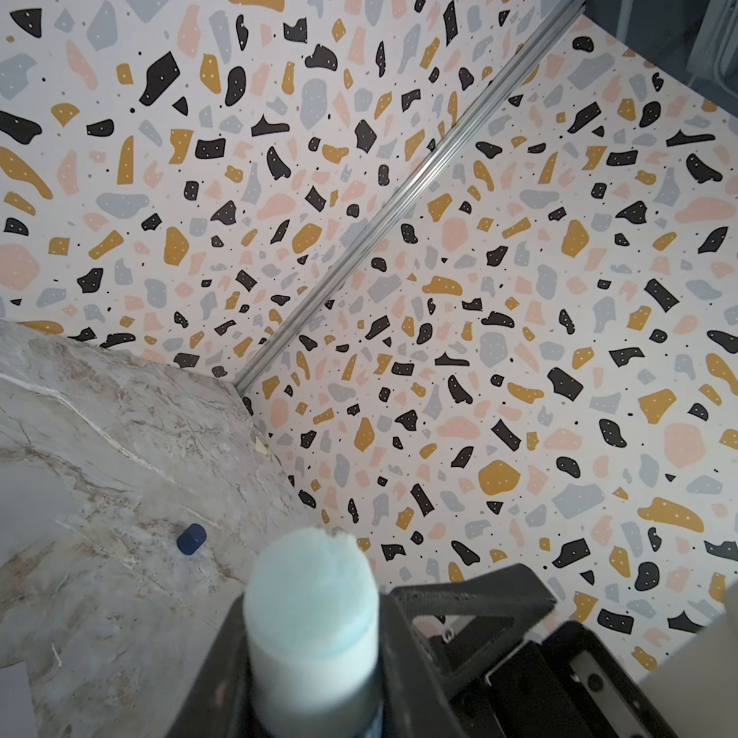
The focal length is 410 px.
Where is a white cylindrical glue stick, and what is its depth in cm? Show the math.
Pixel: (311, 598)
Opposite edges: (247, 634), (377, 632)
Span in pixels = sqrt((377 - 247)^2 + (634 - 632)^2) = 130 px
True span ≈ 2.1 cm
Distance from the camera = focal length * true span / span in pixels = 410 * 2.1 / 130 = 6.6 cm
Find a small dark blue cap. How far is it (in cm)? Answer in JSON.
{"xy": [192, 539], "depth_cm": 48.4}
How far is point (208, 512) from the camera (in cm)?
56.6
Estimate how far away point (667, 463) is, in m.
0.627
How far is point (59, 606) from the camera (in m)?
0.350
